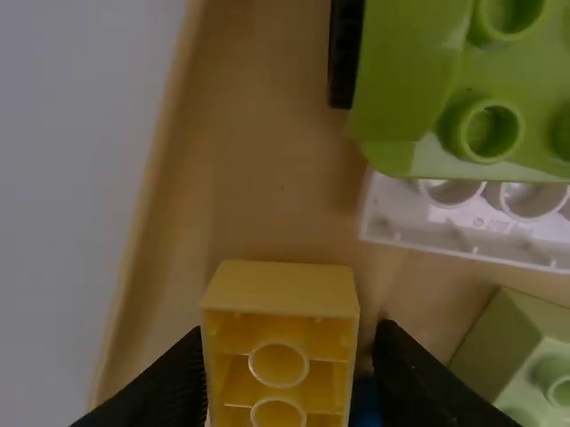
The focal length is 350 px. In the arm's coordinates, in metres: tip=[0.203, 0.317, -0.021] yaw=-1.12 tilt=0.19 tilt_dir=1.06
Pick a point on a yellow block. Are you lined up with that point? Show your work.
Yellow block: pixel (278, 334)
Where the gripper would land: (294, 342)
Error right in the picture: about -0.002 m
Error up in the picture: about 0.015 m
Picture right, in the arm's axes = (cos(yaw), sin(yaw)) = (cos(-1.12), sin(-1.12)) = (0.436, -0.900)
Picture up, in the arm's axes = (-sin(yaw), cos(yaw)) = (0.900, 0.436)
Move = error right * picture right + error up * picture up = -0.002 * (0.436, -0.900) + 0.015 * (0.900, 0.436) = (0.013, 0.008) m
New position = tip + move = (0.203, 0.317) + (0.013, 0.008) = (0.216, 0.325) m
Length of the move = sqrt(0.013^2 + 0.008^2) = 0.015 m
Lined up (within 0.02 m)? 0.015 < 0.02, so yes
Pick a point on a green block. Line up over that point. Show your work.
Green block: pixel (428, 79)
Where the gripper would land: (294, 342)
Error right in the picture: about 0.023 m
Error up in the picture: about 0.066 m
Picture right, in the arm's axes = (cos(yaw), sin(yaw)) = (cos(-1.12), sin(-1.12)) = (0.436, -0.900)
Picture up, in the arm's axes = (-sin(yaw), cos(yaw)) = (0.900, 0.436)
Move = error right * picture right + error up * picture up = 0.023 * (0.436, -0.900) + 0.066 * (0.900, 0.436) = (0.069, 0.008) m
New position = tip + move = (0.203, 0.317) + (0.069, 0.008) = (0.272, 0.325) m
Length of the move = sqrt(0.069^2 + 0.008^2) = 0.069 m
Lined up to begin with (within 0.02 m)? 0.069 >= 0.02, so no
